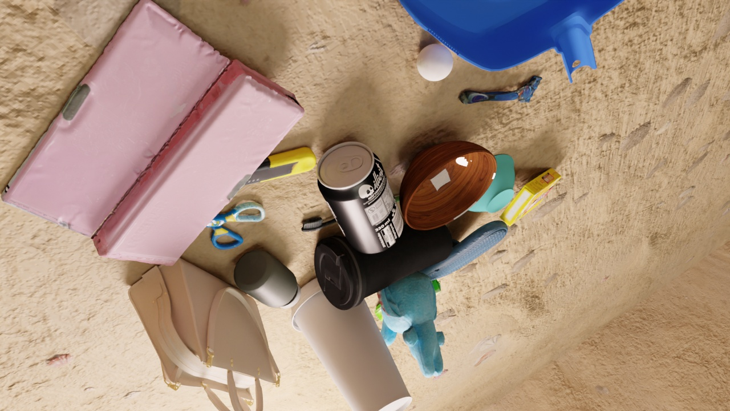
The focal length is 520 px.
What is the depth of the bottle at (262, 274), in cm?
71.8
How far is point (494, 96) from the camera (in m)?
0.70
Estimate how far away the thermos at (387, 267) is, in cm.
79.4
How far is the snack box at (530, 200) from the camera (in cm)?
92.0
